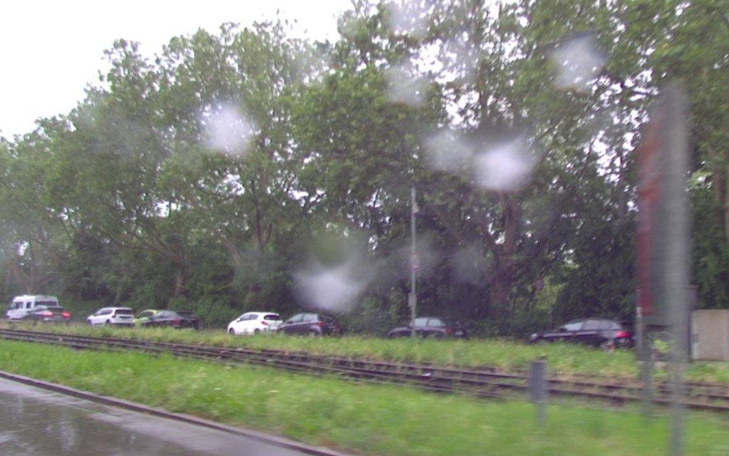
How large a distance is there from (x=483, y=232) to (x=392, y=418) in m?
25.0

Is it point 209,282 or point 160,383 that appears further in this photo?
point 209,282

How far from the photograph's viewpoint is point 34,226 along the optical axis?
73.0 metres

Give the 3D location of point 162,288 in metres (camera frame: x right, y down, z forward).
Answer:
(-15.27, 4.61, 54.20)

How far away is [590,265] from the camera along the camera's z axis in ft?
95.1

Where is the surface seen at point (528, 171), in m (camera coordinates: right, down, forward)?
(7.05, -2.36, 28.78)

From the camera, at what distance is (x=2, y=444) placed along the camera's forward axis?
8.87m

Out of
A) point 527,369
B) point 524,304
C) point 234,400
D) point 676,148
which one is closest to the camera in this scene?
point 676,148

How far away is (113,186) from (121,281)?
18.2m

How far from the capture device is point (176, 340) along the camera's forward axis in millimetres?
30625

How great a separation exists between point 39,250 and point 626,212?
234ft

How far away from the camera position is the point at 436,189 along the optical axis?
27.3 metres

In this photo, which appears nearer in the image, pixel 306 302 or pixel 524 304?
pixel 524 304

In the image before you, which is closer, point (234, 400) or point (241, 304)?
point (234, 400)

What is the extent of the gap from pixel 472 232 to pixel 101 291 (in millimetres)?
41488

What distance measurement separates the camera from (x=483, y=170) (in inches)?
1030

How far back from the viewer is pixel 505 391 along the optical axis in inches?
591

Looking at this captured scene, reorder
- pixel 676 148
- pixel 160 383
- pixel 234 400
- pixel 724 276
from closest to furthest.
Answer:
pixel 676 148
pixel 234 400
pixel 160 383
pixel 724 276

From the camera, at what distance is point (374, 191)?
30094 millimetres

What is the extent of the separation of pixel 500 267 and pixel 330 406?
1057 inches

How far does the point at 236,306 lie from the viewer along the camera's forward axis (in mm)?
55016

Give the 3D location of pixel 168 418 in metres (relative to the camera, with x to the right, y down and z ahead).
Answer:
(-2.80, 2.68, 10.04)

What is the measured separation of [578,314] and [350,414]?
2391 cm
